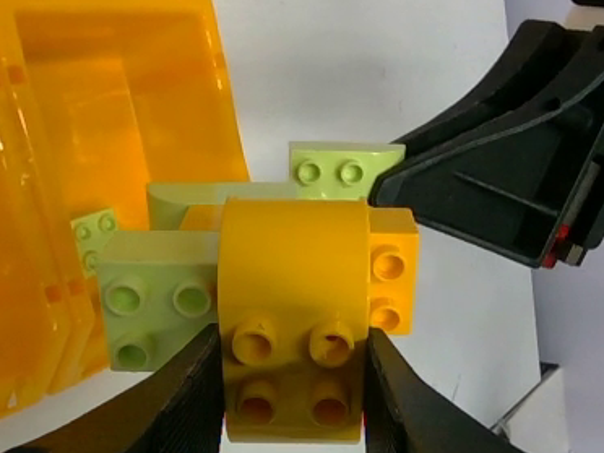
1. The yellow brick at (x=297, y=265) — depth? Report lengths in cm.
13.0 centimetres
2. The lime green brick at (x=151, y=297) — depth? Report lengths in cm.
14.3 centimetres
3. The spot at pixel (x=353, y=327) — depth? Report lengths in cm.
13.0 centimetres
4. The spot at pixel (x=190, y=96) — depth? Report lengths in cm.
35.1 centimetres
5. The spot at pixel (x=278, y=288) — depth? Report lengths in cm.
13.0 centimetres
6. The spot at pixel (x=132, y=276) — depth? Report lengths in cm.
14.2 centimetres
